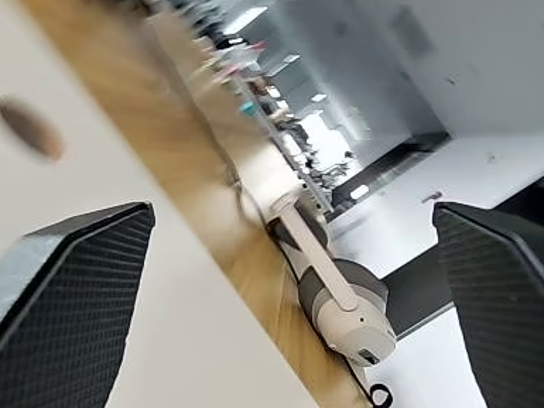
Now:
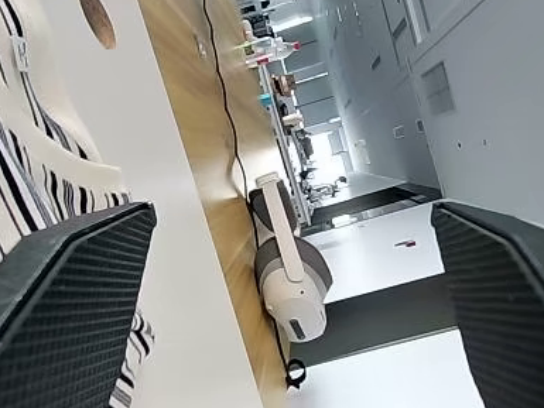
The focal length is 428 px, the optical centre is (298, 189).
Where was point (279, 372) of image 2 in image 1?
[363, 403]
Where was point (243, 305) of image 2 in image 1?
[305, 357]
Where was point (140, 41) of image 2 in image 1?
[95, 126]
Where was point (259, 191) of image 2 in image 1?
[277, 219]
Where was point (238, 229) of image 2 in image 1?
[269, 265]
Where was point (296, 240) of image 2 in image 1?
[335, 263]
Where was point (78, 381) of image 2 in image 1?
on the gripper
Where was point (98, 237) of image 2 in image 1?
on the gripper
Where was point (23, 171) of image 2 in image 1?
out of view
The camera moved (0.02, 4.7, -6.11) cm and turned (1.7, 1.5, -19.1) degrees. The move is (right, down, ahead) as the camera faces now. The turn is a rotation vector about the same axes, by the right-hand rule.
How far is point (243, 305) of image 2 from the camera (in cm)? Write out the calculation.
In image 1: (305, 357)
Lens distortion: small
Without the rotation = (305, 357) rotated by (-1.7, -1.5, 19.1) degrees = (236, 363)
Parallax in y = 363 - 305 = 58 px
Pixels from centre = 363 - 189 = 174 px
Depth = (focal length * move down - pixels from centre * move ahead) / parallax = (428 * 4.7 - 174 * (-6.11)) / 58 = (2011.6 - (-1063.14)) / 58 = 3074.74 / 58 = 53.0 cm
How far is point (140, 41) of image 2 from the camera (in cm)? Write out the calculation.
In image 1: (95, 126)
Lens distortion: small
Without the rotation = (95, 126) rotated by (-1.7, -1.5, 19.1) degrees = (113, 73)
Parallax in y = 73 - 41 = 32 px
Pixels from centre = 73 - 189 = -116 px
Depth = (focal length * move down - pixels from centre * move ahead) / parallax = (428 * 4.7 - (-116) * (-6.11)) / 32 = (2011.6 - 708.76) / 32 = 1302.84 / 32 = 40.7 cm
